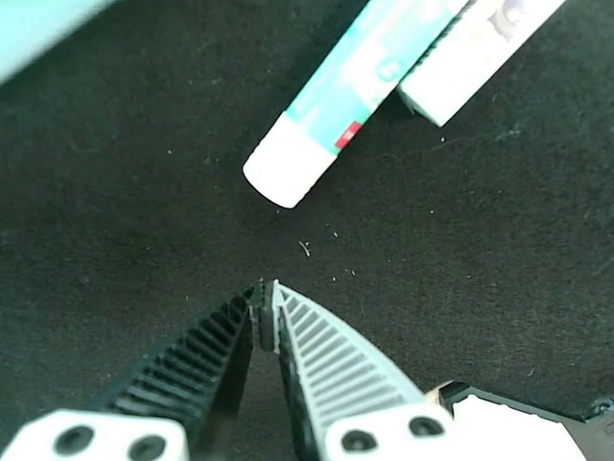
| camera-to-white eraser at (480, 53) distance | 12 cm |
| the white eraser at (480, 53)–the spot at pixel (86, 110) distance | 12 cm |
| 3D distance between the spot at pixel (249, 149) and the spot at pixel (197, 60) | 3 cm |
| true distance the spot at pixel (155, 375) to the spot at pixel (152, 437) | 2 cm |
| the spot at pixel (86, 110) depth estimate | 14 cm |
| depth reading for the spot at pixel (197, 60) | 14 cm |
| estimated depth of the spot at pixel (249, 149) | 15 cm |
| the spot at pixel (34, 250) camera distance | 16 cm |
